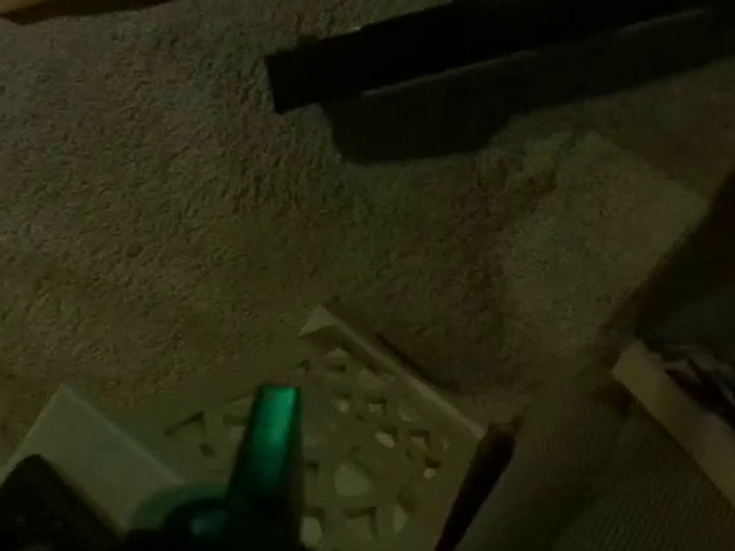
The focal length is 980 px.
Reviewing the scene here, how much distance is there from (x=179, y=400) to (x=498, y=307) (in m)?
0.634

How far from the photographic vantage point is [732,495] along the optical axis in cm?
69.1

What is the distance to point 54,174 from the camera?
138.8cm

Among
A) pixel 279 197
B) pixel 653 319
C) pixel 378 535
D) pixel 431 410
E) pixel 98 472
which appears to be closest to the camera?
pixel 98 472

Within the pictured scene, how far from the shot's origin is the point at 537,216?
1.258 metres

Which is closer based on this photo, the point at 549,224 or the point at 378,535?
the point at 378,535

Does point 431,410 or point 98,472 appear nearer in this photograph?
point 98,472

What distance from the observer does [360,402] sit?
1.015 m

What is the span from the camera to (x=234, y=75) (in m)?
1.326

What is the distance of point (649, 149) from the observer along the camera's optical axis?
122.6cm

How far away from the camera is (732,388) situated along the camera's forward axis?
30.74 inches

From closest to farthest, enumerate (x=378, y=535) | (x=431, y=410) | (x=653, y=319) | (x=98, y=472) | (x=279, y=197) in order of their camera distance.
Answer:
(x=98, y=472) < (x=378, y=535) < (x=653, y=319) < (x=431, y=410) < (x=279, y=197)

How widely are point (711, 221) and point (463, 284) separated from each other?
1.427 ft

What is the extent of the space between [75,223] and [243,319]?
0.275 meters

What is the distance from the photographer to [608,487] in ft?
2.300

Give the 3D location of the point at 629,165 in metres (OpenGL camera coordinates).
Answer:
(0.329, 0.137, -1.232)

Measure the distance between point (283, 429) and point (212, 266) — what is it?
4.022ft

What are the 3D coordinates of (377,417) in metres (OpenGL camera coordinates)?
(0.011, -0.147, -1.009)

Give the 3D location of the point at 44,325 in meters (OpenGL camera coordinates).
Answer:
(-0.458, -0.071, -1.405)

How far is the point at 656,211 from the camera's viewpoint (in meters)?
1.229

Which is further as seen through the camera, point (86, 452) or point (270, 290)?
point (270, 290)

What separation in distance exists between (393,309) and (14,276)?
1.801ft

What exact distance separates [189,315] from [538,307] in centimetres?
47.6
